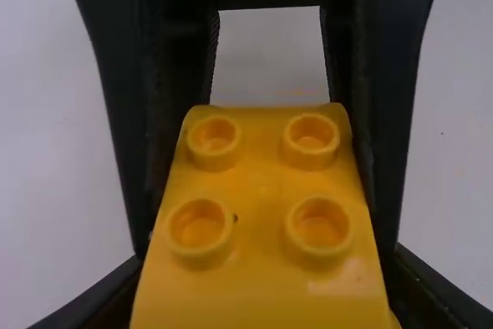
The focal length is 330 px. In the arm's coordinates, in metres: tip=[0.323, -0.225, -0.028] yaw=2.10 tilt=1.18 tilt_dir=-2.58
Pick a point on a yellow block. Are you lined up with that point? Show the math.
Yellow block: pixel (262, 211)
Spot straight below the gripper: (271, 256)
Gap right in the picture ≈ 0.001 m
Gap up in the picture ≈ -0.005 m, ignoring height (the point only appears above the landing spot because of the viewpoint)
Picture right, in the arm's axes = (cos(yaw), sin(yaw)) = (cos(2.10), sin(2.10)) = (-0.505, 0.863)
Picture up, in the arm's axes = (-sin(yaw), cos(yaw)) = (-0.863, -0.505)
Move = gap right · picture right + gap up · picture up = 0.001 · (-0.505, 0.863) + (-0.005) · (-0.863, -0.505) = (0.004, 0.003) m
Target = tip + move = (0.323, -0.225) + (0.004, 0.003) = (0.327, -0.222) m
Length of the move = √(0.004² + 0.003²) = 0.005 m
Lined up (within 0.02 m)? 0.005 < 0.02, so yes
